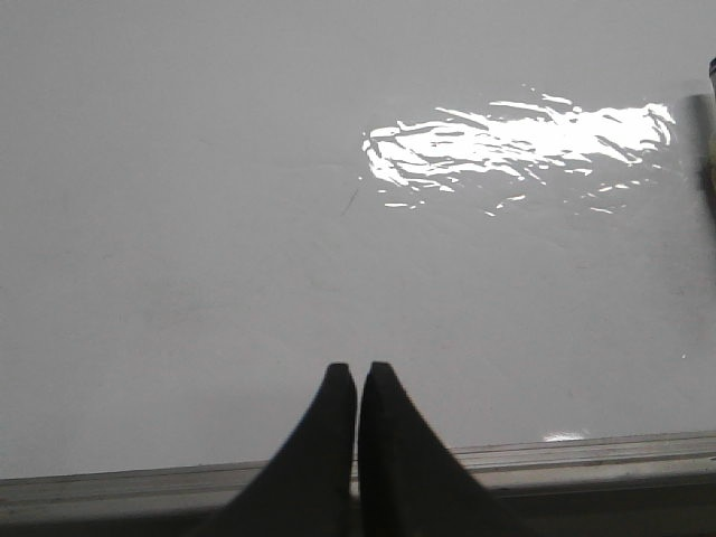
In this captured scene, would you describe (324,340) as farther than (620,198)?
No

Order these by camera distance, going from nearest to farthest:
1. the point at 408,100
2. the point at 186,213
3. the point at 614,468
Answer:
the point at 614,468
the point at 186,213
the point at 408,100

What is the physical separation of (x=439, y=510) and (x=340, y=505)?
0.012m

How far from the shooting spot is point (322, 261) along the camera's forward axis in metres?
0.285

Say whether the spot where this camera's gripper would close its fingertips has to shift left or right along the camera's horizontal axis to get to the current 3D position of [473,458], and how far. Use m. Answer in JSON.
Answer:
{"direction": "right", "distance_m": 0.054}

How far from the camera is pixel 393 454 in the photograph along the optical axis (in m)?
0.079

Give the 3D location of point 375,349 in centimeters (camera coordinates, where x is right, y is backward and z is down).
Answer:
(0.8, -27.2, 5.1)

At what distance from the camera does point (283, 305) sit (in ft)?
0.911

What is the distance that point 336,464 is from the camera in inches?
3.00

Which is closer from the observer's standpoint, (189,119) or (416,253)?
(416,253)

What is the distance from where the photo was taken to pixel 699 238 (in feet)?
0.939

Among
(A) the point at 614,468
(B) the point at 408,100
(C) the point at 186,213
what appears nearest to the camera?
(A) the point at 614,468

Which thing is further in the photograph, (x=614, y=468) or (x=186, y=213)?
(x=186, y=213)

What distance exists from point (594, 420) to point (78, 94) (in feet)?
1.058

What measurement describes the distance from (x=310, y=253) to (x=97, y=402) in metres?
0.123

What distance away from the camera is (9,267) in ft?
0.936

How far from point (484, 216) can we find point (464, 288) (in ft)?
0.134

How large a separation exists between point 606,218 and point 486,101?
0.092m

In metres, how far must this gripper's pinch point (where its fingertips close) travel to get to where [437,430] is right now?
0.161

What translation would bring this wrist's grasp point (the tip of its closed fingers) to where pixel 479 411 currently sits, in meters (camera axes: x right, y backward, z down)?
(0.058, -0.148, 0.046)

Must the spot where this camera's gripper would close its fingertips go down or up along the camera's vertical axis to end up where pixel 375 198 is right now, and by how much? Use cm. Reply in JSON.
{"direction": "up", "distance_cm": 5.9}

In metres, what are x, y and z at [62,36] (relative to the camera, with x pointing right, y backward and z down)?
(-0.176, -0.330, -0.124)

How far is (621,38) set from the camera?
12.77 inches

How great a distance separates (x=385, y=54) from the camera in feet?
1.066

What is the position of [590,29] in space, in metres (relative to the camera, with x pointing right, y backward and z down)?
(0.136, -0.327, -0.127)

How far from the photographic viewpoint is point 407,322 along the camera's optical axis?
27.6 centimetres

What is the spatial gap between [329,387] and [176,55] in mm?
282
